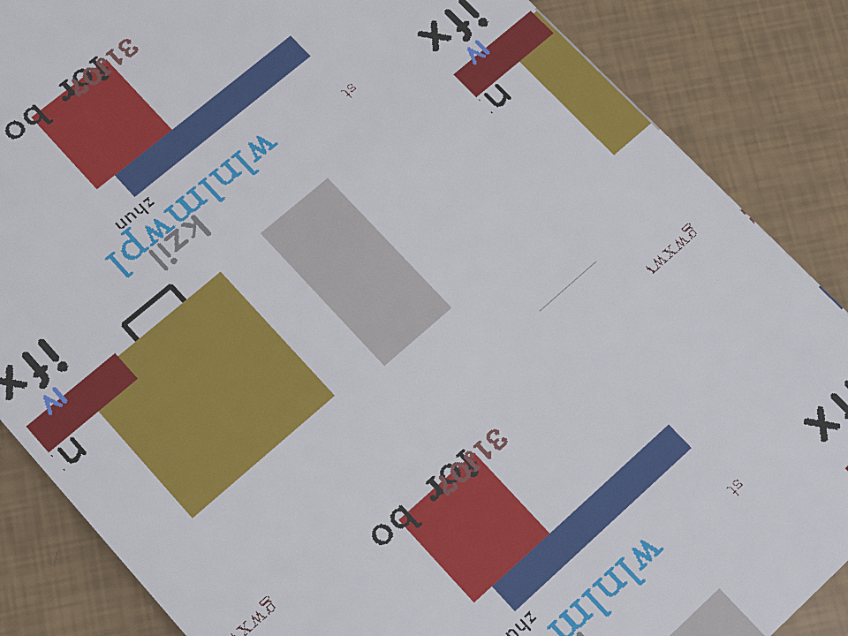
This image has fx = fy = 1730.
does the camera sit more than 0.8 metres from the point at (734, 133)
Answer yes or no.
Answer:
no
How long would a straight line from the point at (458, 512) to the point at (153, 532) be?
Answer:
~0.071 metres
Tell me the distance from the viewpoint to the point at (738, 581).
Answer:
~0.402 metres
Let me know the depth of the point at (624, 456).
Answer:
~0.410 metres
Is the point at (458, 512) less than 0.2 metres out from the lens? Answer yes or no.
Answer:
no
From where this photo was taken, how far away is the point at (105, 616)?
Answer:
~0.410 metres
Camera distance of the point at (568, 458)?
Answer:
~0.410 metres
